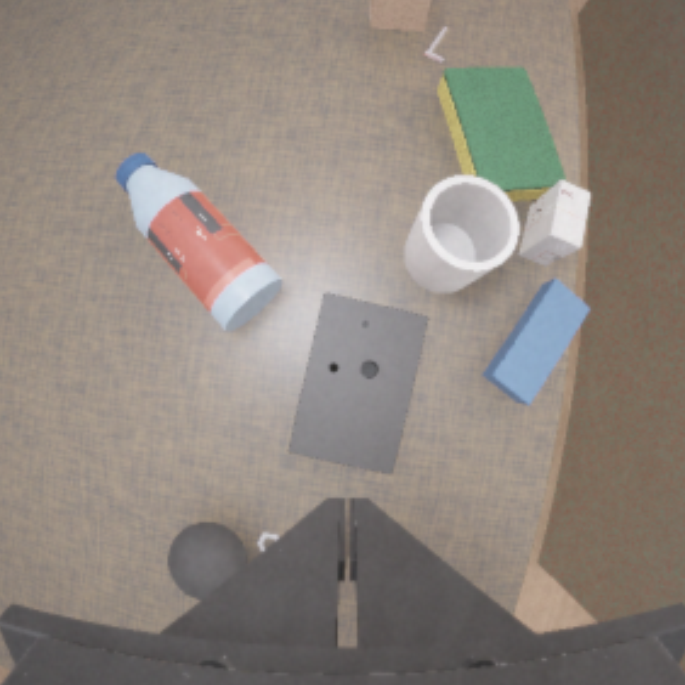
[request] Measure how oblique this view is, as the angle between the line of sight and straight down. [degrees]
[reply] 4 deg
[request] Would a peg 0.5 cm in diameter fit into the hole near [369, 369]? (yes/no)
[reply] Yes
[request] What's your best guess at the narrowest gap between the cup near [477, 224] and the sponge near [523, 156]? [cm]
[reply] 2.1 cm
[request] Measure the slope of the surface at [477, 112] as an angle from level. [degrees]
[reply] 0 deg
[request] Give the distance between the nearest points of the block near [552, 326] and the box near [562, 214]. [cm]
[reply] 1.4 cm
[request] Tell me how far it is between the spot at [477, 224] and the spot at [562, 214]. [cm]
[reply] 5.8 cm
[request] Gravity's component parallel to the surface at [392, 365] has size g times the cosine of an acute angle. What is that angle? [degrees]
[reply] 89 deg
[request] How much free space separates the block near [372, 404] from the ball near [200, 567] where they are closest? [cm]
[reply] 7.2 cm
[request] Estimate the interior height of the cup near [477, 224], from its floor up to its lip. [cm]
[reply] 7.3 cm
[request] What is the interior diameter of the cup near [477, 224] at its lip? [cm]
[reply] 4.8 cm
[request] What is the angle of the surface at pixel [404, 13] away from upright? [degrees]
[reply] 0 deg
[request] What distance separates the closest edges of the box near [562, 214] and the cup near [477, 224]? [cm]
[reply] 3.2 cm
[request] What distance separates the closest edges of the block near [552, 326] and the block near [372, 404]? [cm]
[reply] 5.2 cm
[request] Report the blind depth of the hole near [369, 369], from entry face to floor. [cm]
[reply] 2.0 cm
